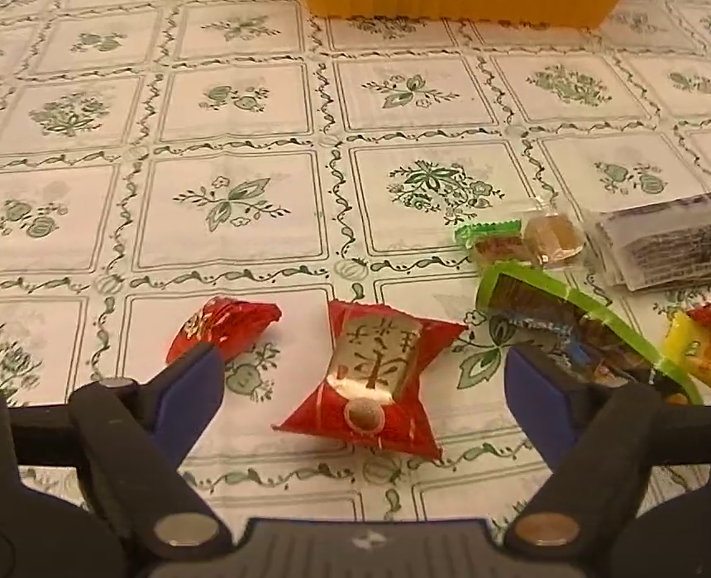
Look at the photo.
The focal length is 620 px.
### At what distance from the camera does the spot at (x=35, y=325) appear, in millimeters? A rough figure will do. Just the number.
233

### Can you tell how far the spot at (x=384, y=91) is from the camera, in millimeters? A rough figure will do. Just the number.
345

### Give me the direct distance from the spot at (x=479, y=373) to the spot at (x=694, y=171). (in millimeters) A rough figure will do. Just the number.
187

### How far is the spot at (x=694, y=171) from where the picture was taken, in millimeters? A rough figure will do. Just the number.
304

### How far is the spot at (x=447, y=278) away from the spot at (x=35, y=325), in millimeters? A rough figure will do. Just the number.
174

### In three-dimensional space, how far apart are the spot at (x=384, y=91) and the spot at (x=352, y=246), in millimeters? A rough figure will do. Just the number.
124

